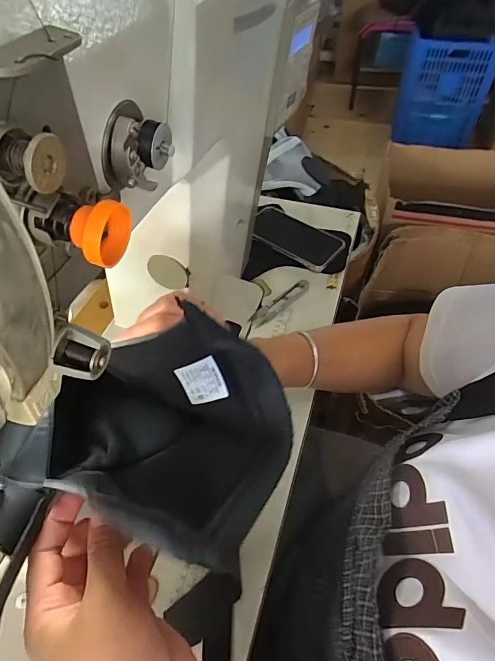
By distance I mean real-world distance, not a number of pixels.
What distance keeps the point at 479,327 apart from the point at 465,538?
193 mm

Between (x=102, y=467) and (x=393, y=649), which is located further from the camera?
(x=102, y=467)

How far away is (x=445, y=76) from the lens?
207.4 centimetres

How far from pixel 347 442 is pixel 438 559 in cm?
44.3

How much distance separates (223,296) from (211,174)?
0.275m

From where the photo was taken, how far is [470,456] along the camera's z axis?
265 millimetres

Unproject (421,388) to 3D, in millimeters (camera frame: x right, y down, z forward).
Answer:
(204, 68, 482)

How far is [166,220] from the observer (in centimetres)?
39.3

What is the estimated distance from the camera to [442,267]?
3.894 ft

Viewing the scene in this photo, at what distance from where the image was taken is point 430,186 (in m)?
1.287

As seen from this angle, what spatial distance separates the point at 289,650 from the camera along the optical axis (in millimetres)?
456

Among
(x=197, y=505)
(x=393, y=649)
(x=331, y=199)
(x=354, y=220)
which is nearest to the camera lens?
(x=393, y=649)

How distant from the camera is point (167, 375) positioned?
28.8 cm

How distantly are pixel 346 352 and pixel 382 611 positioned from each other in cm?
24.9

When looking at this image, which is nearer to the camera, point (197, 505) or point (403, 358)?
point (197, 505)

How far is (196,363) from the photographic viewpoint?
283mm

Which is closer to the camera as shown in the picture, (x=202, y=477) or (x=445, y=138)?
(x=202, y=477)

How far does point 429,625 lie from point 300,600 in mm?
294

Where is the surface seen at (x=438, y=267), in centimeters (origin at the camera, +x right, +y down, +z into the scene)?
(54.9, -18.3, 118.6)

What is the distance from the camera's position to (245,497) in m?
0.322

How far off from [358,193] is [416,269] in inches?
10.82

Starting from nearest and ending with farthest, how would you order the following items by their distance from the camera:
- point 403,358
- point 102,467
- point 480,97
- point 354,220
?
point 102,467 → point 403,358 → point 354,220 → point 480,97

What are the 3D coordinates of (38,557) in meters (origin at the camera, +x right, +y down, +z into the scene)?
(-0.126, 0.136, 0.248)
